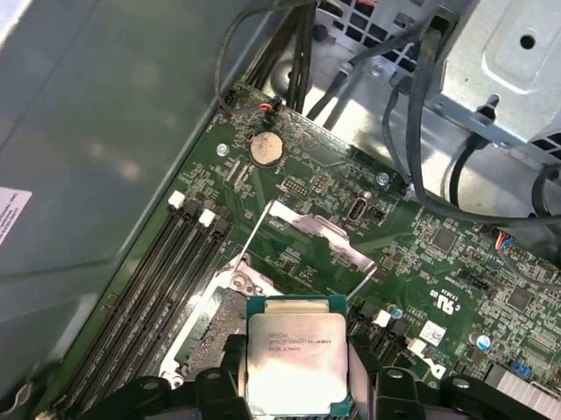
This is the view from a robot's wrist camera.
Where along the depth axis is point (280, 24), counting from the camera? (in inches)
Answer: Roughly 9.3 in.
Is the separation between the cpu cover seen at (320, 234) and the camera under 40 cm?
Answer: yes
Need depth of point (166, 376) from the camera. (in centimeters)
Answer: 20.7 cm.
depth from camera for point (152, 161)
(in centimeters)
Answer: 18.3 cm or so.
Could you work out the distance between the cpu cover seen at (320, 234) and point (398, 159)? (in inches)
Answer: My estimate is 2.8 in.
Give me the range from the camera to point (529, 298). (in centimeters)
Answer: 21.1 cm from the camera.
